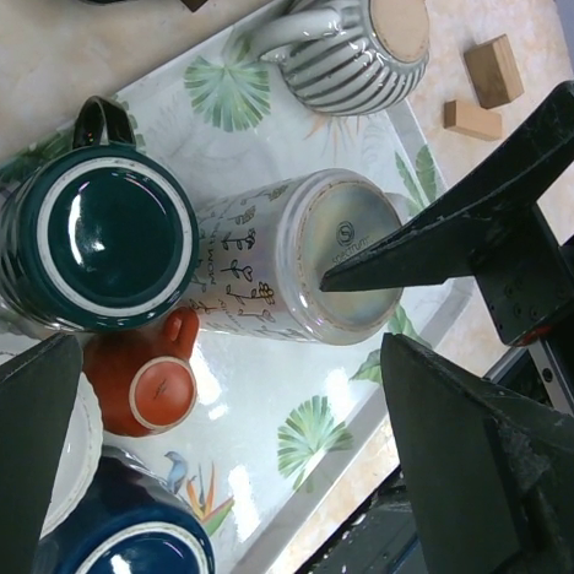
In this photo, the way the mug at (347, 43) must go, left or right, to reach the leaf-print tray at (253, 460) is left.
The answer for where the mug is vertically in the image relative to the leaf-print tray at (253, 460) is up.
